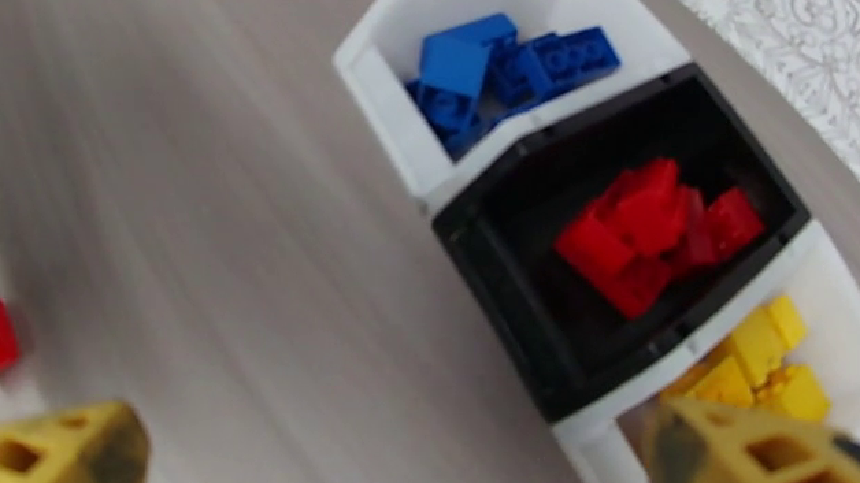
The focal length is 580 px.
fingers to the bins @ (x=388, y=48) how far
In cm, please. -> 28
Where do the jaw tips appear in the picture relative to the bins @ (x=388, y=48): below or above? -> below
